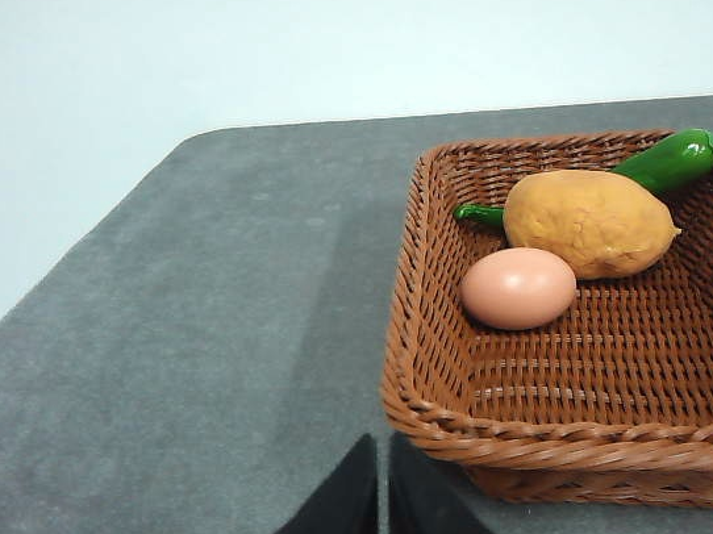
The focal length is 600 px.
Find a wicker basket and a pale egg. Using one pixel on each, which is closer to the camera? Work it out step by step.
Wicker basket: pixel (440, 387), depth: about 25.8 cm
Pale egg: pixel (518, 287), depth: about 30.1 cm
Comparison: 25.8 < 30.1
Answer: wicker basket
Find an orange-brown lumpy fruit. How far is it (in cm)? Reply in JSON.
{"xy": [591, 224], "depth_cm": 32.1}
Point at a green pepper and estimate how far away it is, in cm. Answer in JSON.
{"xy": [670, 157], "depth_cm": 36.1}
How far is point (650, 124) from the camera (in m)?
0.614
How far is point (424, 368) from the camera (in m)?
0.243
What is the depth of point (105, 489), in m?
0.270
